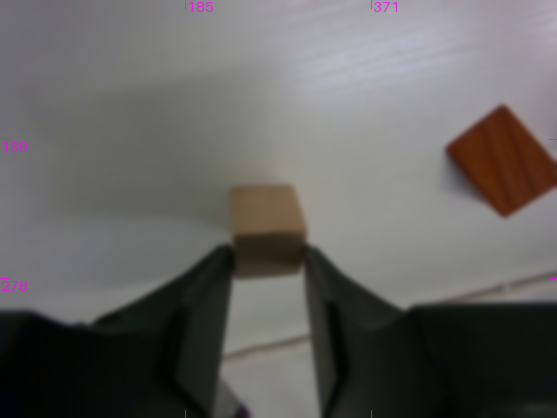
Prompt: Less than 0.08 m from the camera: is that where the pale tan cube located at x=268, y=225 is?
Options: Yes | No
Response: No

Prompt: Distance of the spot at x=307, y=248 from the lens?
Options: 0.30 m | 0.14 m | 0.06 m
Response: 0.14 m

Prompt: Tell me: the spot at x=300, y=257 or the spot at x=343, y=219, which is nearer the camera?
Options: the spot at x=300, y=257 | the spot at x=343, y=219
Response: the spot at x=300, y=257

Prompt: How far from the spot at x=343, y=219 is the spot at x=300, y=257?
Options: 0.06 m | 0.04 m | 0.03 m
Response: 0.04 m

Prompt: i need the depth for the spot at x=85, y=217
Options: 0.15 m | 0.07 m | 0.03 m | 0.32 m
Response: 0.15 m

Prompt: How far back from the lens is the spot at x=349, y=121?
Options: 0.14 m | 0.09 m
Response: 0.14 m

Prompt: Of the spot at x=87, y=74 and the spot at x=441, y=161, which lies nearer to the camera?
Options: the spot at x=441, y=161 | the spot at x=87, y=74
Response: the spot at x=87, y=74

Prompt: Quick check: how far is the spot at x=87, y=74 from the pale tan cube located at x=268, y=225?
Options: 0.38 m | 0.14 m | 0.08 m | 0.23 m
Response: 0.08 m

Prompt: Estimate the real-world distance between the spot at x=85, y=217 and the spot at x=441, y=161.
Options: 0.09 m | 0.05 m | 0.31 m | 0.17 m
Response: 0.17 m

